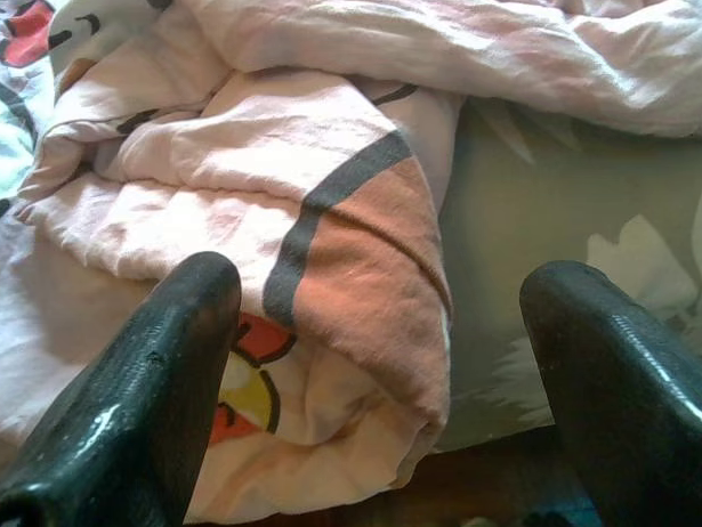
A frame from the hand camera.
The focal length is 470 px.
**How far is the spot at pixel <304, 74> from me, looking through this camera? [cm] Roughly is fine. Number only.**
18

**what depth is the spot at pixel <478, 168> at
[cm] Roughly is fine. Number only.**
20

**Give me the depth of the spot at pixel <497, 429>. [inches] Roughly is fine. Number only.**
12

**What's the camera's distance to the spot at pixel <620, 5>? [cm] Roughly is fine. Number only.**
18

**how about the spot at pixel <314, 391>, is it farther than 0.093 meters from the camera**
yep

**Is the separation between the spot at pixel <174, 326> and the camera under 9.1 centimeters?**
yep

